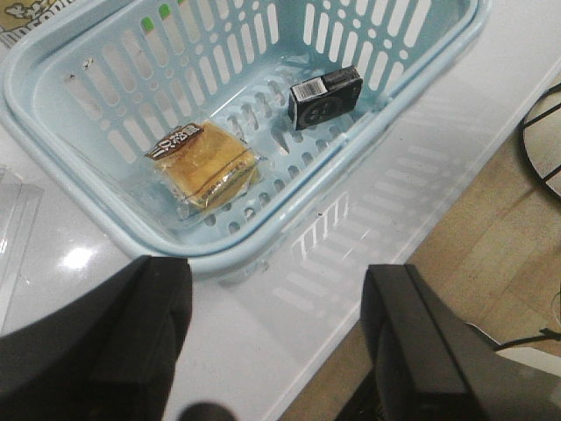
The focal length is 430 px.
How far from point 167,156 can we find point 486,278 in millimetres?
1080

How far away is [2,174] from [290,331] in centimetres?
34.9

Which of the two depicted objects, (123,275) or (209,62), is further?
(209,62)

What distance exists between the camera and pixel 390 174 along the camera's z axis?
45.5 cm

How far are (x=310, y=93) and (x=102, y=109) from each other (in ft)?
0.632

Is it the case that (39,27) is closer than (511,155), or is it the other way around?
(39,27)

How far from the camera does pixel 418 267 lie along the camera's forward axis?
4.020 ft

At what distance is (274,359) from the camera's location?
1.261 ft

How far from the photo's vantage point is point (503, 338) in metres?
1.132

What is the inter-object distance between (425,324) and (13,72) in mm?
306

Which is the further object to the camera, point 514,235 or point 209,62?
point 514,235

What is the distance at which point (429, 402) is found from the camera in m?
0.069

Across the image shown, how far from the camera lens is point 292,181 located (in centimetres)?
25.3

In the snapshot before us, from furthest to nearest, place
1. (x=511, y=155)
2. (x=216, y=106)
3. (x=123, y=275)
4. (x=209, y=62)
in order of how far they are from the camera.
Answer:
1. (x=511, y=155)
2. (x=216, y=106)
3. (x=209, y=62)
4. (x=123, y=275)

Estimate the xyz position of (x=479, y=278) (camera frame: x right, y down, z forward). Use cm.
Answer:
(55.1, 24.2, 120.2)

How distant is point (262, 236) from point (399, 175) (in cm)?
25.8

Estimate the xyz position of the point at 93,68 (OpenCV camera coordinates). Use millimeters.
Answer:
(-148, -96, 341)

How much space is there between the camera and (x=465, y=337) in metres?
0.082

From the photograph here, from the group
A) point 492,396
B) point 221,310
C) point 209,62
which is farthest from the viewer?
point 209,62

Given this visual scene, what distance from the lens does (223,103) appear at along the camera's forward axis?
487 mm

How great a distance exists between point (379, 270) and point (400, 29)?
0.331 m

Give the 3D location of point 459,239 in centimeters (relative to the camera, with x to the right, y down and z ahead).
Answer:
(51.8, 13.9, 125.5)

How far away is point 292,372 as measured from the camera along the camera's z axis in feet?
1.246
